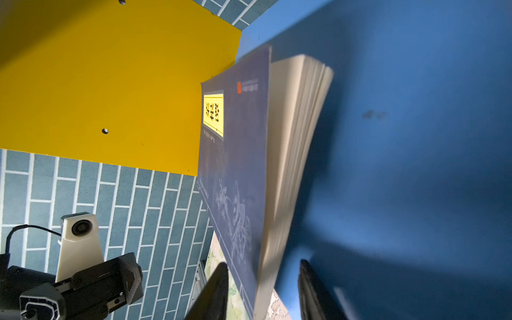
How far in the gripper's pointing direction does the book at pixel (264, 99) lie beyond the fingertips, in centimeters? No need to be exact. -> Roughly 2 cm ahead of the tips.
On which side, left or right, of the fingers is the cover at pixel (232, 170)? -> Left!
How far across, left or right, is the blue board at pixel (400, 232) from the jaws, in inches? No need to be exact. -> Close to 2 in right.
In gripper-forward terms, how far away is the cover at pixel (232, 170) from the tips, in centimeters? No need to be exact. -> It's 5 cm.
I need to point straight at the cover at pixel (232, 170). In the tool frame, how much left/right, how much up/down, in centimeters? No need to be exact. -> Move the gripper 2 cm left and 3 cm up.
